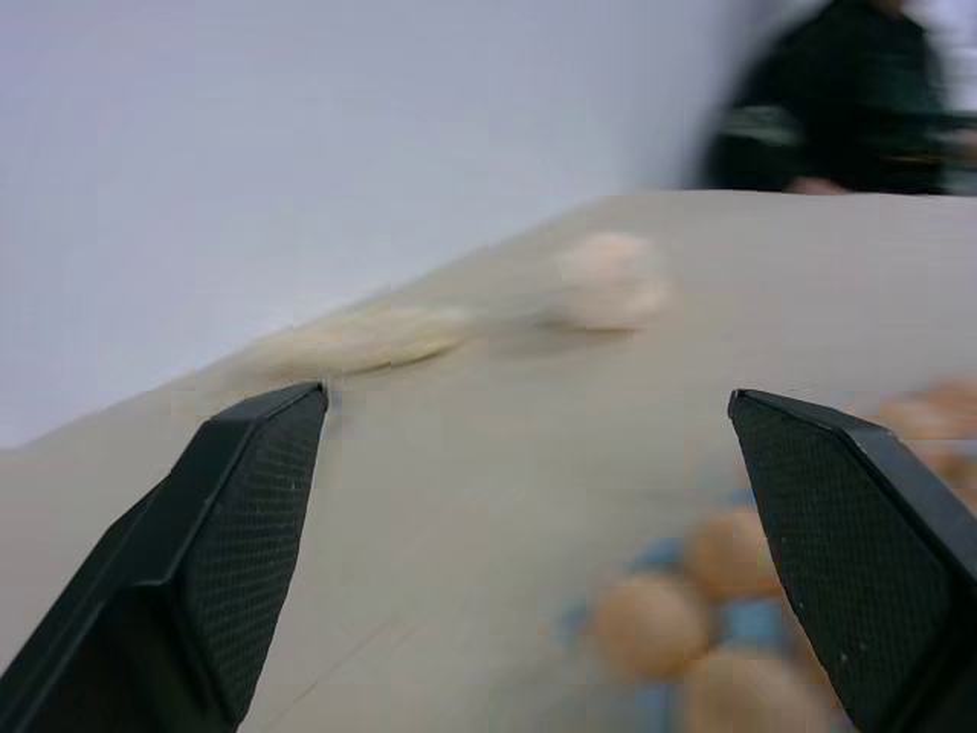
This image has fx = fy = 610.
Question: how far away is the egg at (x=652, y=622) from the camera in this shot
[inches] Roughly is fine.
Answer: 8

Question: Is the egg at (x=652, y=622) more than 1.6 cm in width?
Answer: Yes

